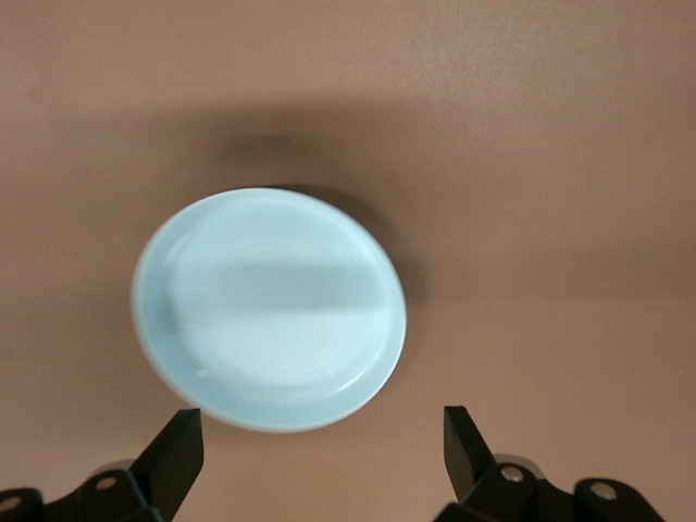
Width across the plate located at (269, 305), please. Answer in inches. 7
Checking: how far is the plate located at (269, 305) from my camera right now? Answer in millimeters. 298
